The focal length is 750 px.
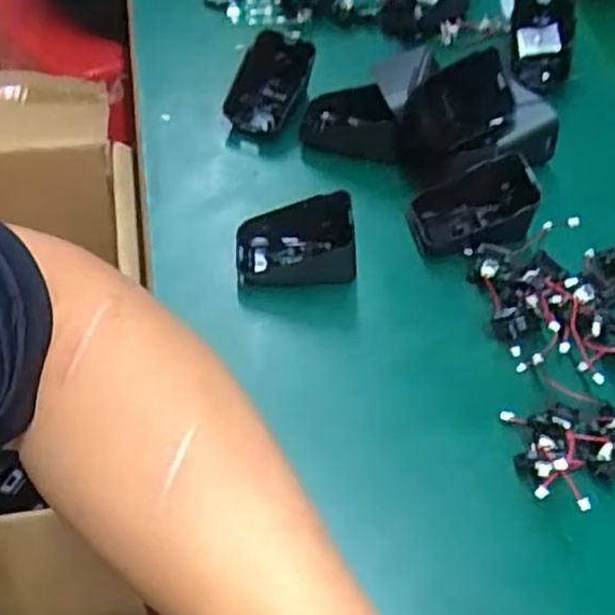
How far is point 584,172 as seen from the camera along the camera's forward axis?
0.504 metres

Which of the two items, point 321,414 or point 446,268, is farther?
point 446,268

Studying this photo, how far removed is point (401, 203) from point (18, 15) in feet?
2.944

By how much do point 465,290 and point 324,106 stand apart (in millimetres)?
165

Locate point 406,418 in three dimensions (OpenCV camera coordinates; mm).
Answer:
(52, 58, 395)

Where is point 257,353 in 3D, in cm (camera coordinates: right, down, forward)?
(-2.8, 2.6, 42.1)

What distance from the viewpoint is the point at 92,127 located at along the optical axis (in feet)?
2.380

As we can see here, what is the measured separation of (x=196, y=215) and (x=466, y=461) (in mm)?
215

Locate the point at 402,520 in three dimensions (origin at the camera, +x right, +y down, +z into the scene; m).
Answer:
(0.046, 0.105, 0.367)

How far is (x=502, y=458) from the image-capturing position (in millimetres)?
380

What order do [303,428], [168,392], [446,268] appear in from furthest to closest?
[446,268]
[303,428]
[168,392]

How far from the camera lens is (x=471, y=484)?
0.375 m

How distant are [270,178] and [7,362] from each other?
9.55 inches

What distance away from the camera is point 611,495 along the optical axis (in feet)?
1.202

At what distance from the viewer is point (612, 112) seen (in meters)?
0.500

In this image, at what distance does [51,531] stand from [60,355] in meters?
0.231

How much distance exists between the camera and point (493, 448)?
38.2 cm

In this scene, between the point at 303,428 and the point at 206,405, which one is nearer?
the point at 206,405

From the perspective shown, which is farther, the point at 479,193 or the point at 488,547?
the point at 479,193

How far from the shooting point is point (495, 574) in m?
0.349

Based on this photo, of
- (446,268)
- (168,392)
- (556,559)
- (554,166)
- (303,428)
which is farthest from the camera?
(554,166)

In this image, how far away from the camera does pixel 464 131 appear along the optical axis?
443 millimetres

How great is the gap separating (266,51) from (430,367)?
9.86 inches
